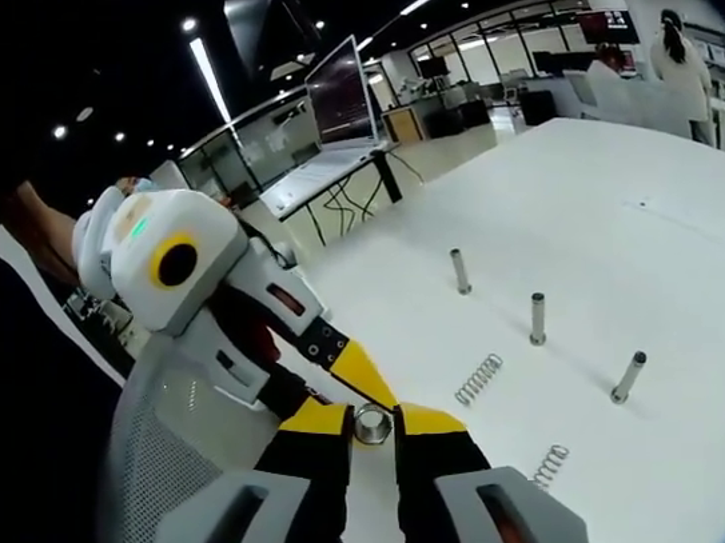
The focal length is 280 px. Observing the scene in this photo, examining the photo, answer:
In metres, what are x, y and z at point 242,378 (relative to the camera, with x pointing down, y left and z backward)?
(0.058, 0.066, -0.137)

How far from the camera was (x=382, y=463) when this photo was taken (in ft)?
0.666

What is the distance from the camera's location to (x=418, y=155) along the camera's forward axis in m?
3.887

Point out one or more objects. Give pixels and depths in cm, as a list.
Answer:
- pins (540,319): 21.0 cm

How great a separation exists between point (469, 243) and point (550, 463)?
1.067 ft

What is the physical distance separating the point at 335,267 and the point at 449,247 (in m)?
0.213

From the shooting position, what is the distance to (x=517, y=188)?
18.91 inches

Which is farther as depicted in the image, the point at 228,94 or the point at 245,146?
the point at 245,146

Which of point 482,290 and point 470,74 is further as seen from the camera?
point 470,74

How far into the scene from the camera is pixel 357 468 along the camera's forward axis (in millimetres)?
207

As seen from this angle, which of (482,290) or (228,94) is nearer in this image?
(482,290)

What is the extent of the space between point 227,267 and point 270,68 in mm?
6041

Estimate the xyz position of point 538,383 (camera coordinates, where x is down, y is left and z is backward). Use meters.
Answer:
(0.096, -0.153, -0.197)

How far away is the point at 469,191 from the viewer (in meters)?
0.553

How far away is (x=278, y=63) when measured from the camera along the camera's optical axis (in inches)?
167.55

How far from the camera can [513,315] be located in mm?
269

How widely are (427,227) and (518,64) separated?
571.4 centimetres

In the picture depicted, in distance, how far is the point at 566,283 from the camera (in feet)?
0.860
